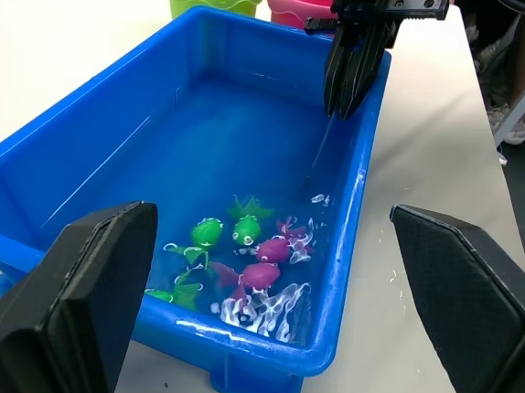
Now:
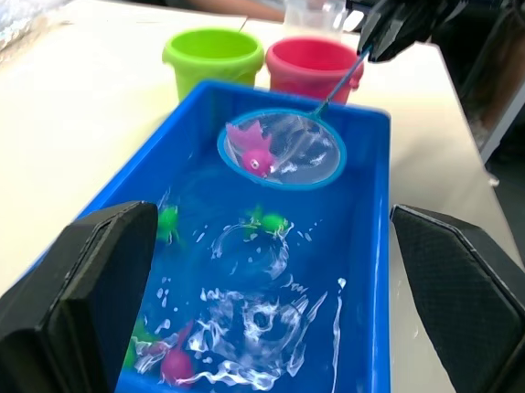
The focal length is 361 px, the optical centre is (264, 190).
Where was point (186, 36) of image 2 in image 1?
out of view
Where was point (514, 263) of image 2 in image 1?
on the gripper
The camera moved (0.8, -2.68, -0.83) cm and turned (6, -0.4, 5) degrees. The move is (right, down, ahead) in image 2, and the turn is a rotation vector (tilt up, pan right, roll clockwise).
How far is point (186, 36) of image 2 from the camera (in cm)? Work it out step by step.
Match in image 1: out of view, so can't triangulate
Depth: about 46.0 cm
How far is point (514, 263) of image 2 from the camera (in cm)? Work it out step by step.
Match in image 1: it moves with the camera, so can't triangulate
Depth: about 6.6 cm
